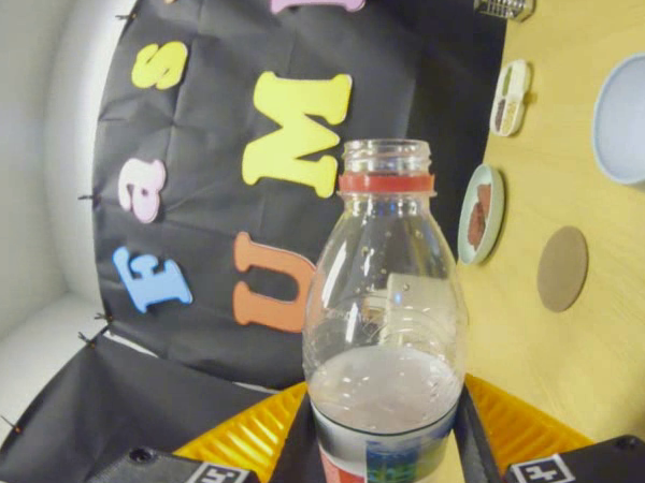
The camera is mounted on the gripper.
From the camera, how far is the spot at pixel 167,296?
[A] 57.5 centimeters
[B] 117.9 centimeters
[B] 117.9 centimeters
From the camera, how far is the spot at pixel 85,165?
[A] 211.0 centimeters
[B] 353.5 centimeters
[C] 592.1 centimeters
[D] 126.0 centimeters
[D] 126.0 centimeters
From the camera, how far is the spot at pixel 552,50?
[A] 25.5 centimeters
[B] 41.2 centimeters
[B] 41.2 centimeters
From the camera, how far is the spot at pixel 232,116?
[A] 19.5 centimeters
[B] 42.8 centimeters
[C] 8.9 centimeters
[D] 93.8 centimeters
[D] 93.8 centimeters
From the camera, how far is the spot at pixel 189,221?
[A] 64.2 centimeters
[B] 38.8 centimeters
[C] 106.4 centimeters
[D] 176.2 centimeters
[C] 106.4 centimeters
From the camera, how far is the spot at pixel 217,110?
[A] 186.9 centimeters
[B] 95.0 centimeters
[B] 95.0 centimeters
